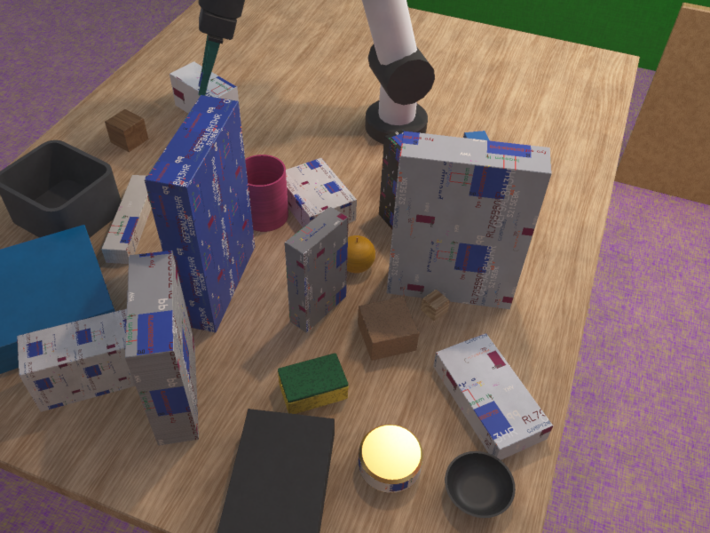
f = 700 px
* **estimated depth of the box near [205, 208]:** 93.0 cm
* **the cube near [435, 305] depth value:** 108.6 cm
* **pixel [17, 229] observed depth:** 121.3 cm
